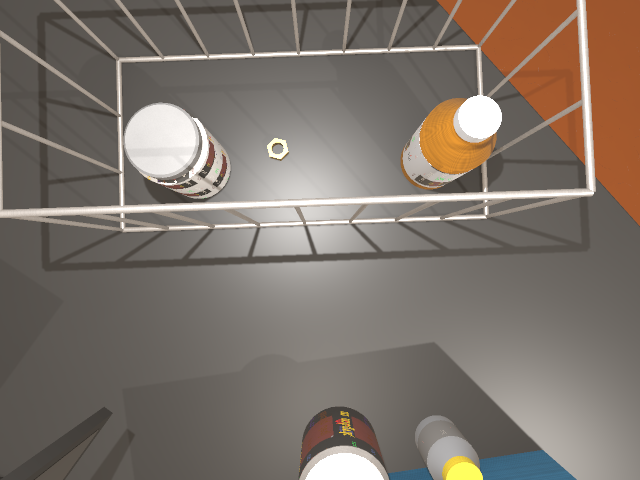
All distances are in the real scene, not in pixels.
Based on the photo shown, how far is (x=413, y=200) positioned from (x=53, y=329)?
397mm

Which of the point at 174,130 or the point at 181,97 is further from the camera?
the point at 181,97

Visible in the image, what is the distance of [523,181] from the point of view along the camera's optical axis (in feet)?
1.640

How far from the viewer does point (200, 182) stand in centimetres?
42.4

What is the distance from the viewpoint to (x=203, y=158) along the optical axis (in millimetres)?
393

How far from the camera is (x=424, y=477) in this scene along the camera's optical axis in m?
0.471

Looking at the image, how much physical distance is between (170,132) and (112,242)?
0.584 ft

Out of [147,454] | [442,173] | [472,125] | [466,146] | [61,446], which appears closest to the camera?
[61,446]

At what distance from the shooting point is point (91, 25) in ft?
1.657

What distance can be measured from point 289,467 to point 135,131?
1.146 ft

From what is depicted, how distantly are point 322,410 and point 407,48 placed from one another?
1.228ft

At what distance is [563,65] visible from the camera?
4.250 ft

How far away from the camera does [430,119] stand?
0.384m

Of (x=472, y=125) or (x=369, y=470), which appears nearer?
(x=472, y=125)

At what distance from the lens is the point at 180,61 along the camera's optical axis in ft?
1.653

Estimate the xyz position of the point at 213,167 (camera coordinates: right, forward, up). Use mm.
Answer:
(-93, 427, 63)

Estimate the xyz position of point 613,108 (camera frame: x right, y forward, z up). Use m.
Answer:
(0.772, 1.292, 0.346)
